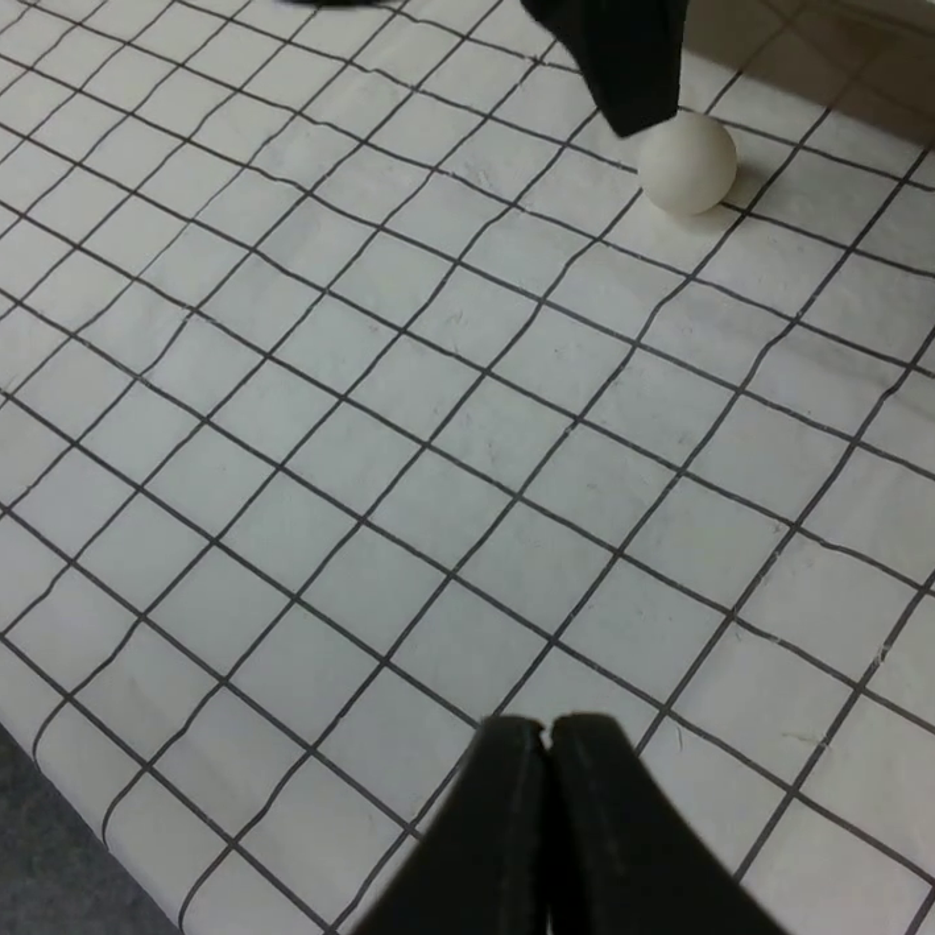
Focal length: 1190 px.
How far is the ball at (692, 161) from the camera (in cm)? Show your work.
Physical size ≈ 4.0 cm
Edge pixels: (643, 188), (732, 140)
Size in the image = sqrt((732 - 643)^2 + (188 - 140)^2) = 101 px
Depth = focal length * physical size / size in the image = 1190 * 4.0 / 101 = 47.1 cm
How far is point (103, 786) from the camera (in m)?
0.436
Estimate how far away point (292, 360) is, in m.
0.525
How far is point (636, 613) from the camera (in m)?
0.416
